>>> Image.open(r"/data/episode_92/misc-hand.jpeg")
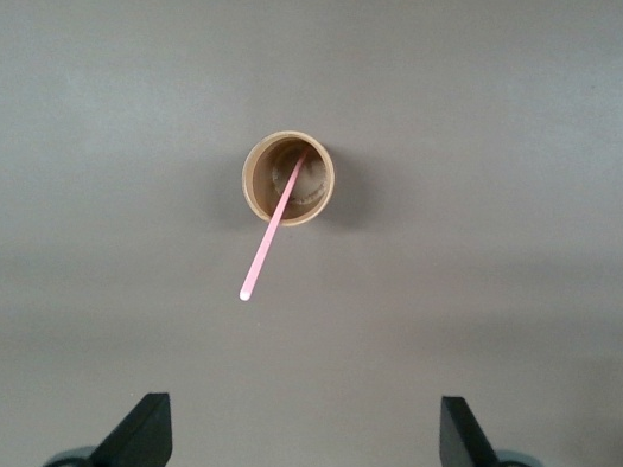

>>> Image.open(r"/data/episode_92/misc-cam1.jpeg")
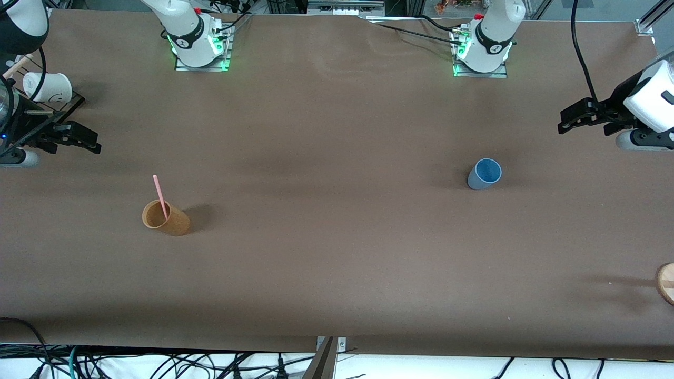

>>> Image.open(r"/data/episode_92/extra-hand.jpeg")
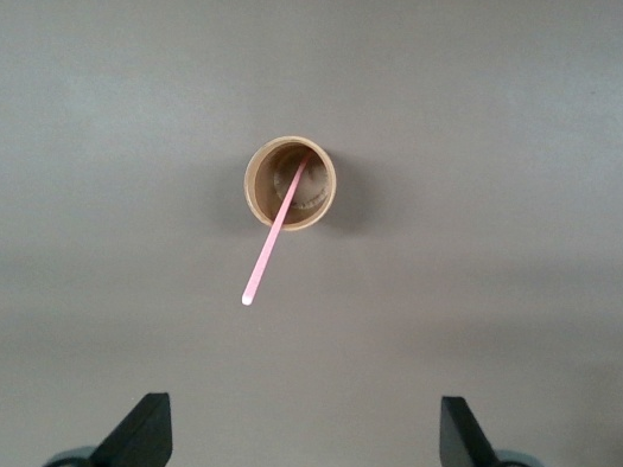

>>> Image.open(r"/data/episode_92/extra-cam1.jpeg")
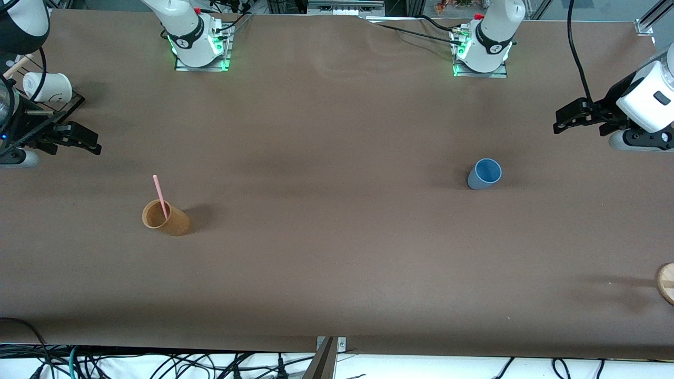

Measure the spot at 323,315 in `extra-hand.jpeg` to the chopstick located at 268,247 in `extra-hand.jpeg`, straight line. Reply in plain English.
192 millimeters
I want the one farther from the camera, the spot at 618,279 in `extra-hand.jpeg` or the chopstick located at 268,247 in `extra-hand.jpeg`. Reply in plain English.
The spot at 618,279 in `extra-hand.jpeg`.
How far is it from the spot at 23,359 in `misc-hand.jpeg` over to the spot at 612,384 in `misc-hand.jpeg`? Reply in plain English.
Close to 728 millimeters.
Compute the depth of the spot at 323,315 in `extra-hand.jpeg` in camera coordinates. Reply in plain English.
Its depth is about 548 millimeters.
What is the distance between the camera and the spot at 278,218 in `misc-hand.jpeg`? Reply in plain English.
403 millimeters, roughly.
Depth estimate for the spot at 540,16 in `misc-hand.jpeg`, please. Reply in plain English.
The depth is 481 millimeters.
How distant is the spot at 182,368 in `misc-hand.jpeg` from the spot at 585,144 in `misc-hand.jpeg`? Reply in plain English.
Approximately 543 millimeters.
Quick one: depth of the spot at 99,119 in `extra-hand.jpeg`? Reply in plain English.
The camera is 535 millimeters from the spot at 99,119 in `extra-hand.jpeg`.
